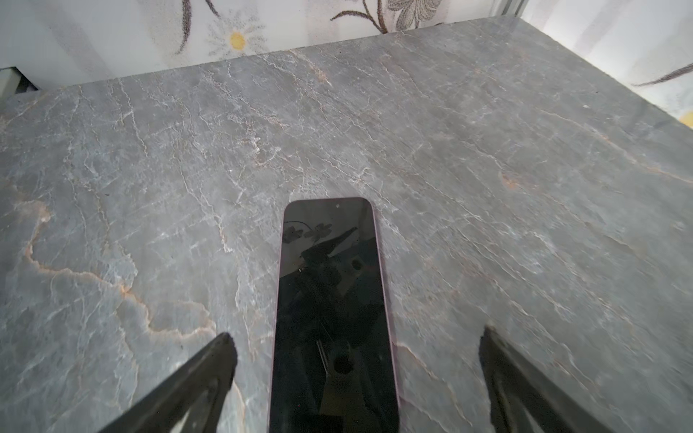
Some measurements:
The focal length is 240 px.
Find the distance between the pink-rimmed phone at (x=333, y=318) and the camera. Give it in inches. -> 6 in.
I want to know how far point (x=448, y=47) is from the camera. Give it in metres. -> 0.36 m.
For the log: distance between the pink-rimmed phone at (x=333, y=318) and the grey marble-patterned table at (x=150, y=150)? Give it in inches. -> 9 in.
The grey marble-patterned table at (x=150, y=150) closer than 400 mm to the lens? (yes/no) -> Yes.
